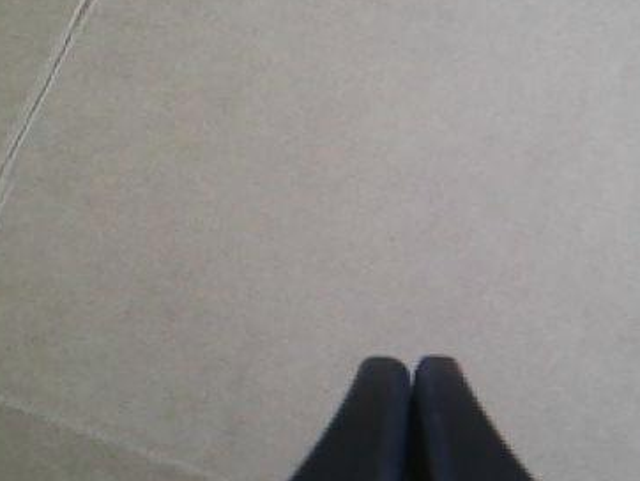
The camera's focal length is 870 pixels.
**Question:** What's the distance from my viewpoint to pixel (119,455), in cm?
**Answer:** ~27 cm

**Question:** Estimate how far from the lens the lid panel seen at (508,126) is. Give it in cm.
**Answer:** ~28 cm

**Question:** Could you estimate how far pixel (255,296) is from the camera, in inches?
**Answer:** ~11 in

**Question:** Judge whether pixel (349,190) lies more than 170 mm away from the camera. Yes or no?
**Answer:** yes

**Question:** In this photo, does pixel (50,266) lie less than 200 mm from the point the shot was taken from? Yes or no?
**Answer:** no

